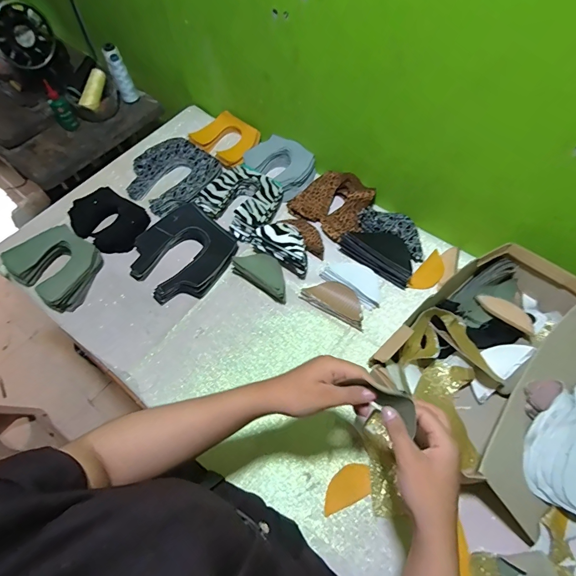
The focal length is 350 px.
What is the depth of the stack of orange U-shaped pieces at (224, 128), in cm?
86.6
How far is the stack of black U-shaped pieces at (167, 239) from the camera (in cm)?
70.9
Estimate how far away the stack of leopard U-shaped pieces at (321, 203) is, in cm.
74.5
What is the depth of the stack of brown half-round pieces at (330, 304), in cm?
65.1
